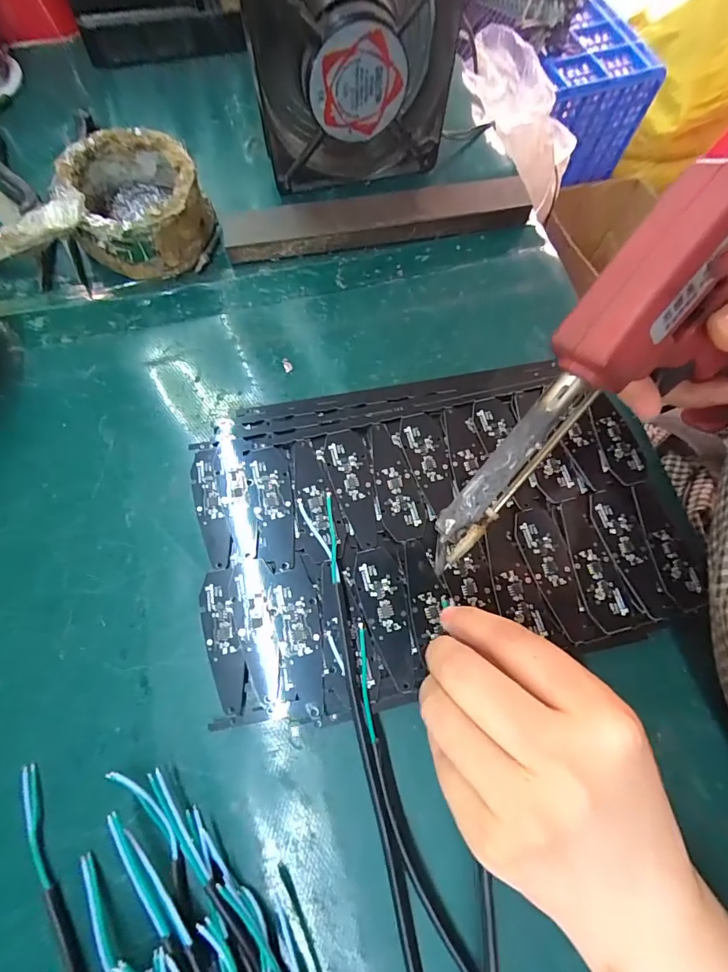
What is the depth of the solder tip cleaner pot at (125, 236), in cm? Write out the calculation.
Edge pixels: (58, 186), (200, 186)
Actual size: about 9.1 cm
Size in the image = 200 - 58 = 142 px
Focal length: about 440 px
Distance = focal length * actual size / size in the image = 440 * 9.1 / 142 = 28.2 cm
